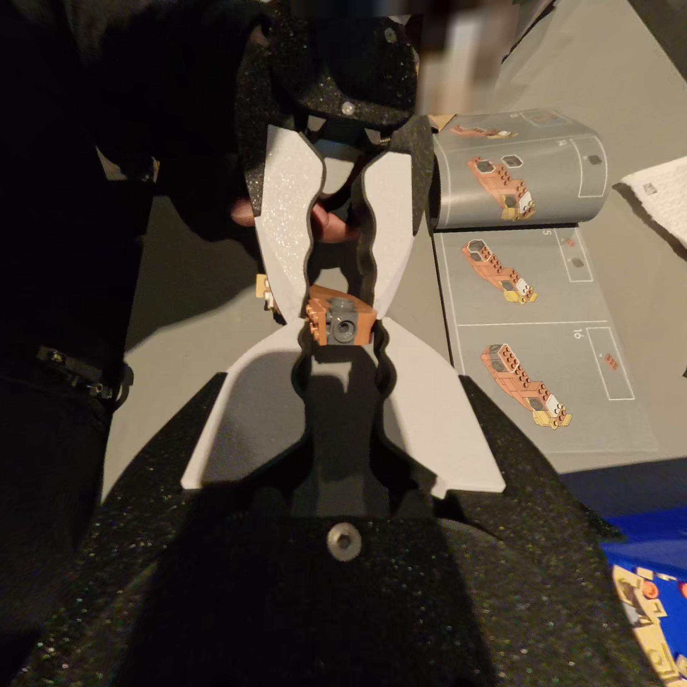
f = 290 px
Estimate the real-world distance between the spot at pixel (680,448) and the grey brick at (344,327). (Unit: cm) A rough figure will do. 25 cm
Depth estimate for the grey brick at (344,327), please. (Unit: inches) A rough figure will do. 5 in
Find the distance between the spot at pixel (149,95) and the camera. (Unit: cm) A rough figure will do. 21 cm
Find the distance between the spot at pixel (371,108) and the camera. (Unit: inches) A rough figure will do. 5 in
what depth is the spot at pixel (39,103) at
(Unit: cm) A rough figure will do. 17 cm
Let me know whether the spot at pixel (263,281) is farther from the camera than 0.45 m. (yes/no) no
